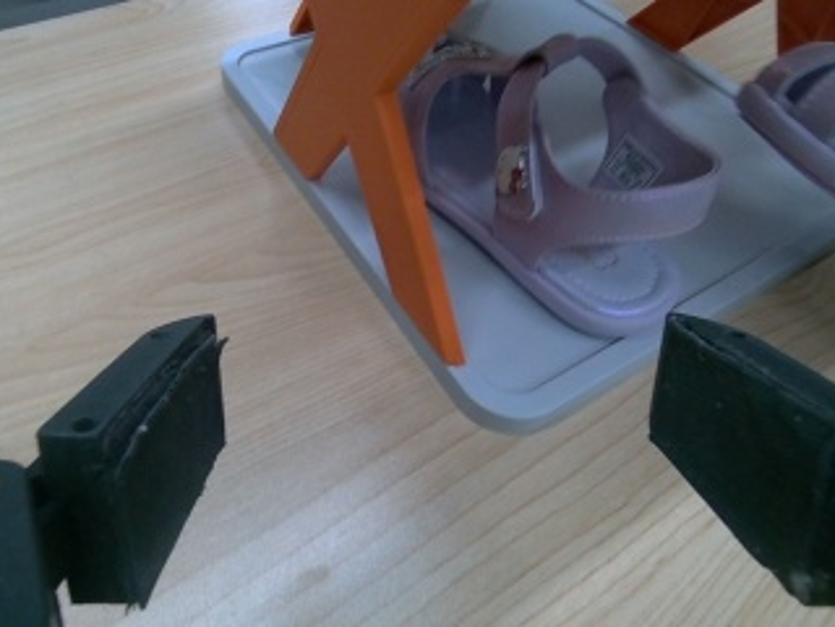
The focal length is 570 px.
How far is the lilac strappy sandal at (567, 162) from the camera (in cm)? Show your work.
Real span ≈ 8.3 cm
Edges: (488, 253), (638, 82)
Span in the image = √((638 - 488)² + (253 - 82)²) = 227 px
Distance = focal length × real span / span in the image = 570 × 8.3 / 227 = 20.8 cm
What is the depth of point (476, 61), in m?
0.214
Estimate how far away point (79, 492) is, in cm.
6.3
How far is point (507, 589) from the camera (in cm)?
16.6
